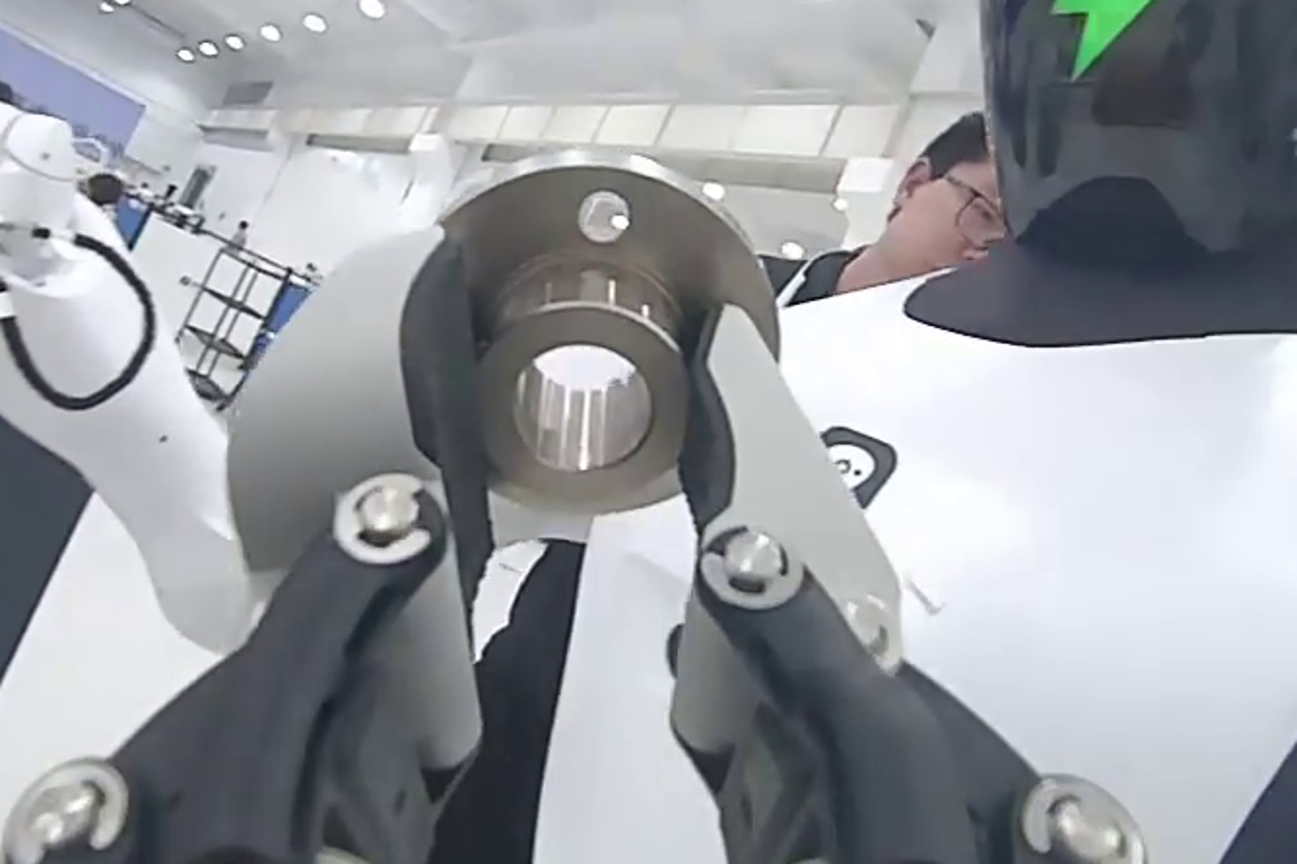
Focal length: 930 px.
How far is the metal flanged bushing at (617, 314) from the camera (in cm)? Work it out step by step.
True span ~ 5.1 cm
Edges: (588, 153), (652, 501)
Span in pixels = sqrt((652 - 588)**2 + (501 - 153)**2) = 354 px
Depth = focal length * true span / span in pixels = 930 * 5.1 / 354 = 13.4 cm
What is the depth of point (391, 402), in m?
0.101
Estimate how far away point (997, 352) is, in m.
0.324
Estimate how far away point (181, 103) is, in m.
8.351
